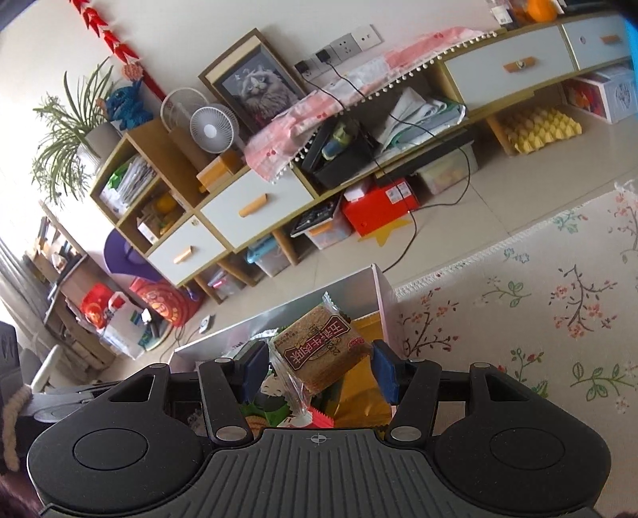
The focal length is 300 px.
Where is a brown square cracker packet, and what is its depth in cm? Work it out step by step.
Location: (319, 348)
Edge pixels: (288, 373), (348, 322)
Size in the image = √((348 − 288)² + (373 − 322)²) = 79 px
Actual size ≈ 3.6 cm
Depth = focal length × actual size / size in the image = 300 × 3.6 / 79 = 13.7 cm
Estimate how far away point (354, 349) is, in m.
0.129
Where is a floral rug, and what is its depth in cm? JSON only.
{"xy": [546, 305], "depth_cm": 14.9}
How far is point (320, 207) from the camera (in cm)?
98.1
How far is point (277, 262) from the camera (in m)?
1.150
